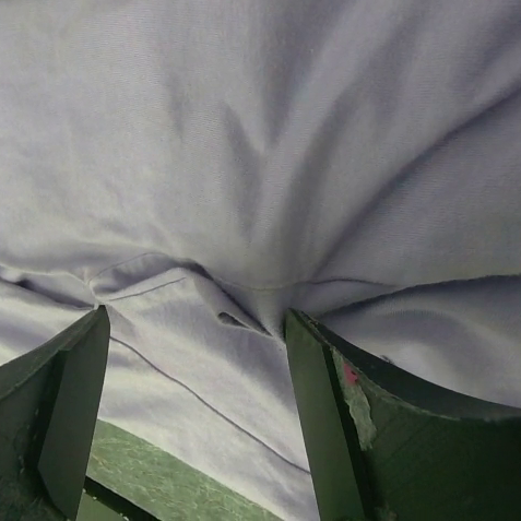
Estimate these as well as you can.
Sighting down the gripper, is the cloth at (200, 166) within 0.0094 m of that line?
nope
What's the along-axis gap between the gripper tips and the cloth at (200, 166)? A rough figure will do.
Roughly 2 in ahead of the tips.
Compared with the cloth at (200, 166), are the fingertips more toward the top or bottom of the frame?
The fingertips are closer to the bottom edge than the cloth at (200, 166).
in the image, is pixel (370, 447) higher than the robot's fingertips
Nope.
